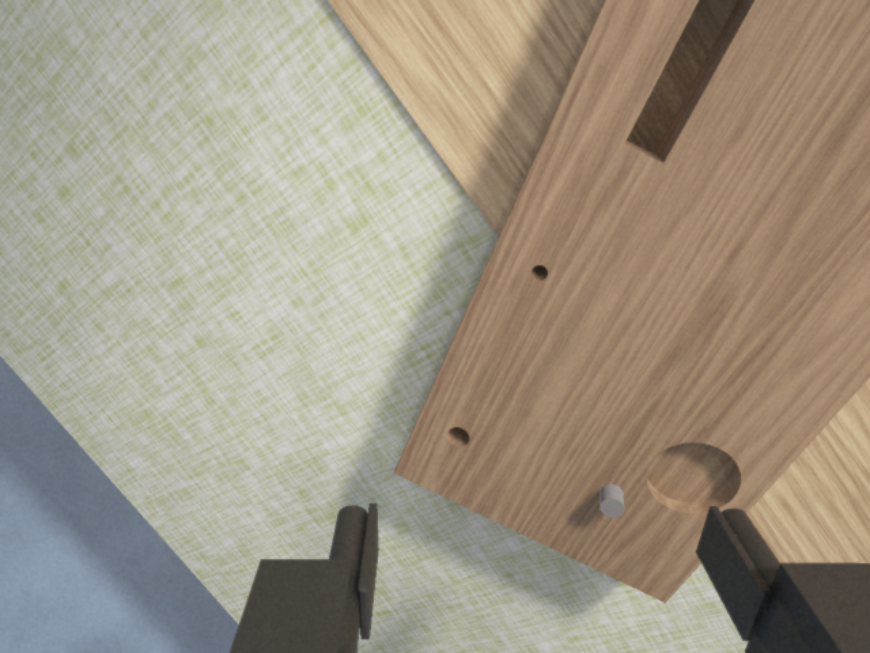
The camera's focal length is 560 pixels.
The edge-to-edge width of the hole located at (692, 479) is 1 inch.
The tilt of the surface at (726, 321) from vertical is 90 degrees.
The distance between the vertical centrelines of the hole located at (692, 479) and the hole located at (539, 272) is 3 inches.
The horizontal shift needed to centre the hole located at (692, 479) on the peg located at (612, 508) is 1 inch.
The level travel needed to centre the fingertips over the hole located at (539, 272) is 2 inches.
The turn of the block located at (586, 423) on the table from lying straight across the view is 69 degrees.
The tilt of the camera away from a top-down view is 28 degrees.
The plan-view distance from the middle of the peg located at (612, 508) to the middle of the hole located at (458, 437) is 2 inches.
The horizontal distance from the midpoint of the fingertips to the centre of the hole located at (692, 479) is 2 inches.
